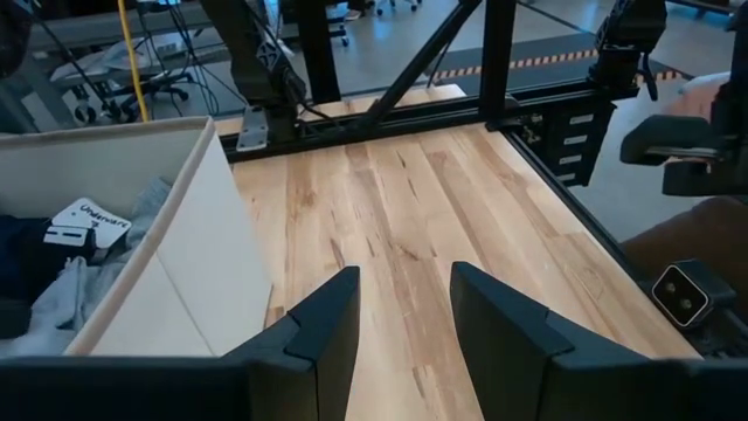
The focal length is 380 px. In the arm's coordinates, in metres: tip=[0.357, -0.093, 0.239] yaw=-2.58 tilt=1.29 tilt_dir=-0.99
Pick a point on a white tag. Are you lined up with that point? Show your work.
White tag: at (82, 215)
Where the gripper would land if lowered vertically: below the picture
Error right in the picture ≈ -0.264 m
Error up in the picture ≈ 0.174 m
Picture right, in the arm's axes = (cos(yaw), sin(yaw)) = (cos(-2.58), sin(-2.58)) = (-0.846, -0.533)
Picture up, in the arm's axes = (-sin(yaw), cos(yaw)) = (0.533, -0.846)
Move = error right · picture right + error up · picture up = -0.264 · (-0.846, -0.533) + 0.174 · (0.533, -0.846) = (0.316, -0.006) m
Target = tip + move = (0.357, -0.093) + (0.316, -0.006) = (0.673, -0.099) m
Distance to move = √(0.316² + (-0.006)²) = 0.316 m
Lined up (within 0.02 m)? 0.316 ≥ 0.02, so no
